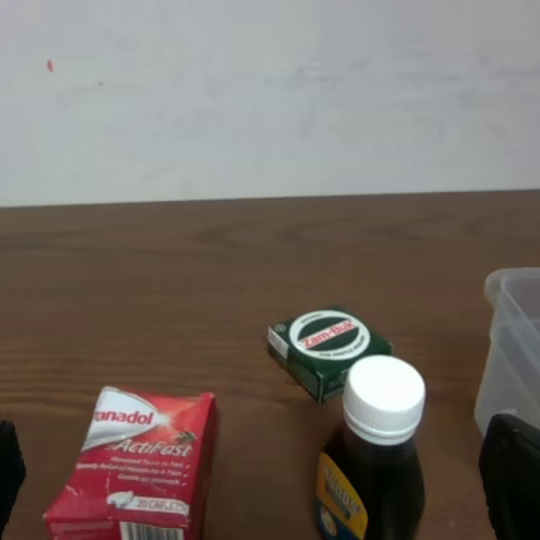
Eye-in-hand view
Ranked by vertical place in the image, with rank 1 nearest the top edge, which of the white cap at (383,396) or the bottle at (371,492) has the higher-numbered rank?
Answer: the bottle
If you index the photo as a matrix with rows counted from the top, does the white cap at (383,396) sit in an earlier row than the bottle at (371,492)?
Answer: yes
